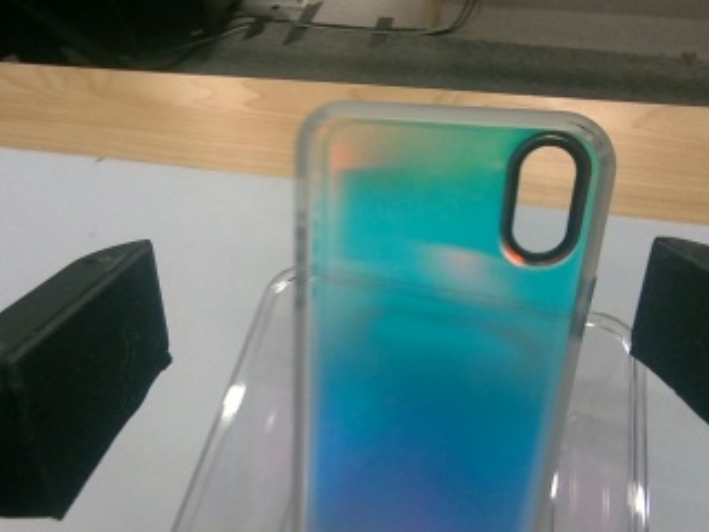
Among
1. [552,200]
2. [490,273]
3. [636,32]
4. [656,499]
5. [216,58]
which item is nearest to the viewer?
[490,273]

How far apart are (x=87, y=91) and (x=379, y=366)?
34.8 centimetres

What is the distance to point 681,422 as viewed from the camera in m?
0.169

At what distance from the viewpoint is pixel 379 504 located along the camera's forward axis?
0.131m

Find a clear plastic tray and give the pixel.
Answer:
(605, 442)

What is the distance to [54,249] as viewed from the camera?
0.838 feet

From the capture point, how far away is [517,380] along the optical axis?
0.393ft

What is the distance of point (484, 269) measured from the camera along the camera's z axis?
116mm

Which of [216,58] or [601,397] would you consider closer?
[601,397]

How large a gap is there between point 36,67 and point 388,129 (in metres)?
0.398

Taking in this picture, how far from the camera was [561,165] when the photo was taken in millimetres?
260

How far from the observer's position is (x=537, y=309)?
11.6cm

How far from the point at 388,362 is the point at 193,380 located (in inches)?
4.50

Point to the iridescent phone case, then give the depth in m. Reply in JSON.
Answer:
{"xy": [439, 333], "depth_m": 0.121}

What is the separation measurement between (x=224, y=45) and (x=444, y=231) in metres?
1.643

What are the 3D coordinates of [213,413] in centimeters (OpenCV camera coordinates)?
(-5.7, 6.0, 19.7)

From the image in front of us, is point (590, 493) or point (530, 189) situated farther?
point (530, 189)

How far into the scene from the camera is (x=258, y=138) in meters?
0.310

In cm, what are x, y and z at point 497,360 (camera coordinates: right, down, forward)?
(3.6, 2.4, 12.0)
